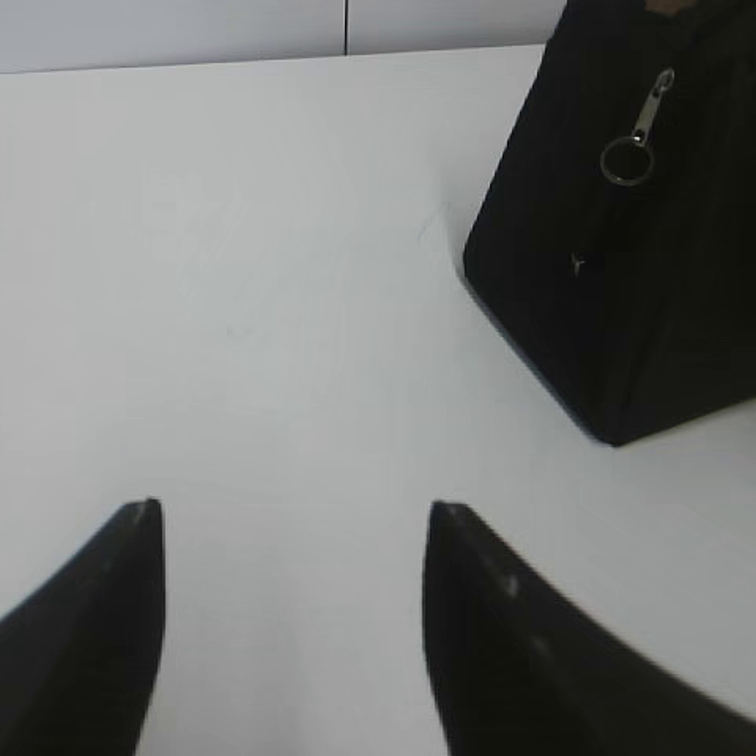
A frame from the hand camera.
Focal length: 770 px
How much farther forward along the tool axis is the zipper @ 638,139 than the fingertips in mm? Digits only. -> 240
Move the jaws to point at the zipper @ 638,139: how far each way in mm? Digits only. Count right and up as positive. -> (+148, +38)
